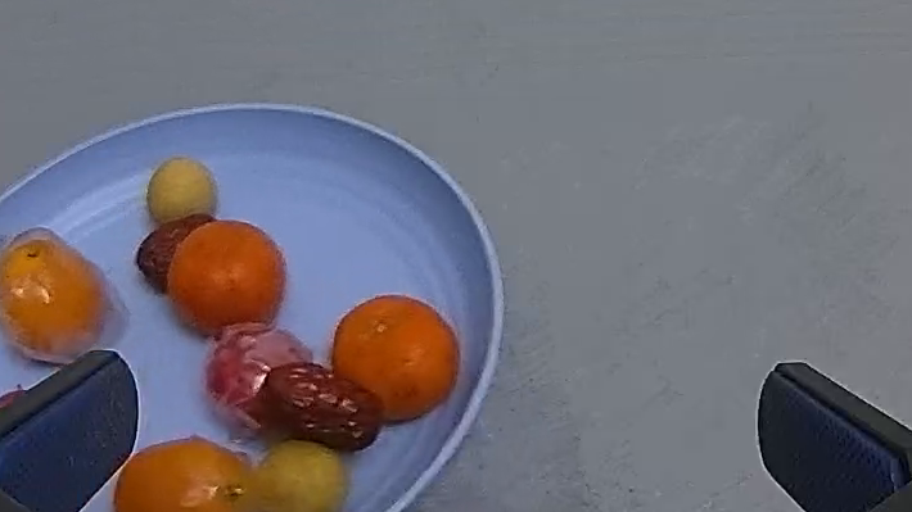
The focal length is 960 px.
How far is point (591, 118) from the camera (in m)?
0.378
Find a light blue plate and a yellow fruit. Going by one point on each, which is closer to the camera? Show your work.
Light blue plate: at (361, 209), depth ≈ 33.9 cm
Yellow fruit: at (303, 481), depth ≈ 24.0 cm
Compare the depths: 24.0 < 33.9
Closer: yellow fruit
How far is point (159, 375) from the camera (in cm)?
29.4
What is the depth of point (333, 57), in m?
0.425
